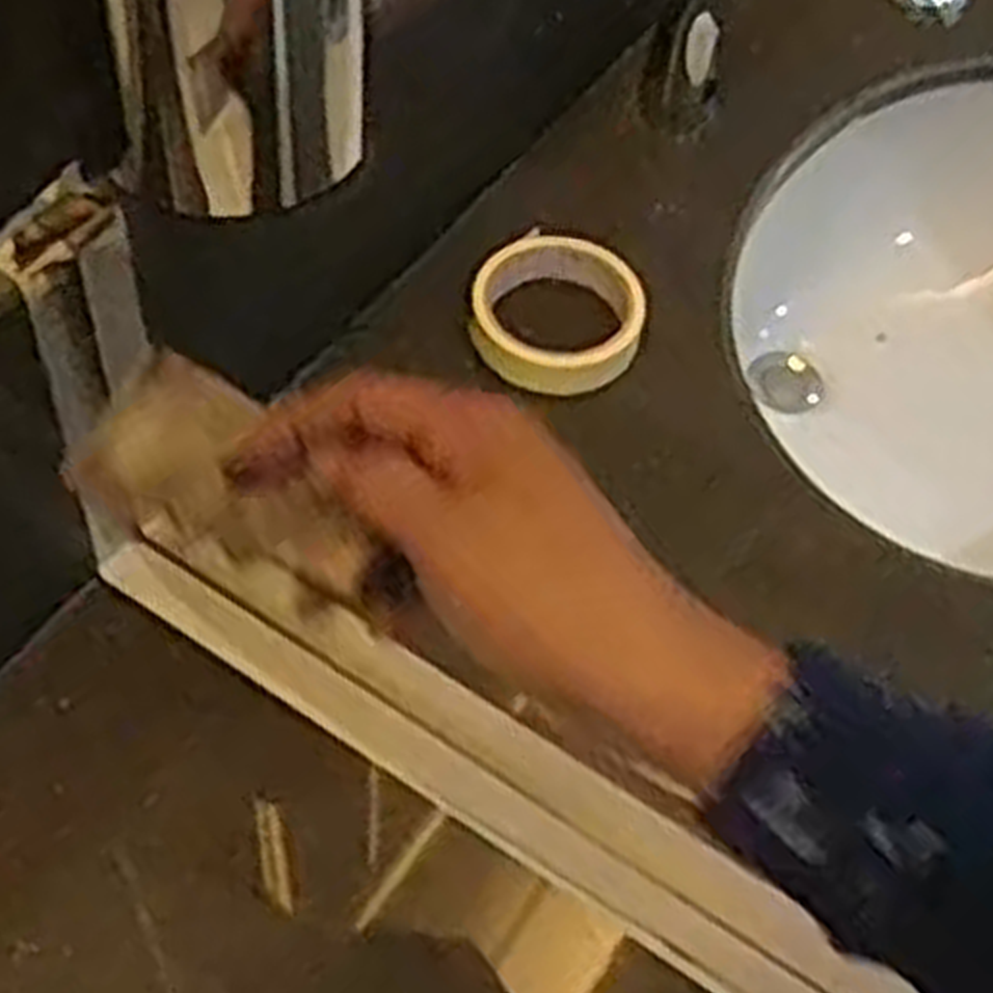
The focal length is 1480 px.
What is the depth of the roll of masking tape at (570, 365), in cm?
81.0
